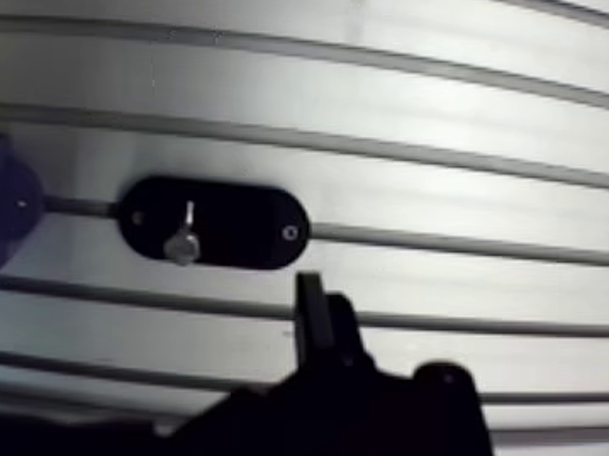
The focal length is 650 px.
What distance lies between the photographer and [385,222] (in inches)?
14.56

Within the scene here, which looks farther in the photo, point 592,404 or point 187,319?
point 592,404

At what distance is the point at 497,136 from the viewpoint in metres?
0.367

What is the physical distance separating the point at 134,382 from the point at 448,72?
26.1 cm

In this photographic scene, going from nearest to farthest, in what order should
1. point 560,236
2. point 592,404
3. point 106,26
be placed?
point 106,26 < point 560,236 < point 592,404

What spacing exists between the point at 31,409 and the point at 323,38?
280 millimetres

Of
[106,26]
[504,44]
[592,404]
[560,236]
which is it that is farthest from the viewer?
[592,404]

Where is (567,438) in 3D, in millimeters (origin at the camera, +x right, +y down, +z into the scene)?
(187, 147, 414)

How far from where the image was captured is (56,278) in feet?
1.166

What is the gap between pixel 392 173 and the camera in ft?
1.195

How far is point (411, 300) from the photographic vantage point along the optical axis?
38.3cm

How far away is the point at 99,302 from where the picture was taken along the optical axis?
0.362 meters

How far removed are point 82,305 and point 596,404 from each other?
0.354 m

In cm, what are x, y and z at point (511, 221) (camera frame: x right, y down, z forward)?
(12.5, -0.4, 37.9)

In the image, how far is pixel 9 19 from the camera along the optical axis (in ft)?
1.068

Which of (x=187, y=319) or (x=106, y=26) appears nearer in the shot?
(x=106, y=26)

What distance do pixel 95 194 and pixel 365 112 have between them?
156 millimetres

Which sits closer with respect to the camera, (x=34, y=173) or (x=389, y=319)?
(x=34, y=173)

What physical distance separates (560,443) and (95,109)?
37.0 centimetres

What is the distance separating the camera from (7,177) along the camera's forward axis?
1.076 feet

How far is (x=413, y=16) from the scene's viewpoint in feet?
1.134

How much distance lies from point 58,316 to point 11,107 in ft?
0.409

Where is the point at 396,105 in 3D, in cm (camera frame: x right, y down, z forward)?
(5.1, -6.8, 35.6)
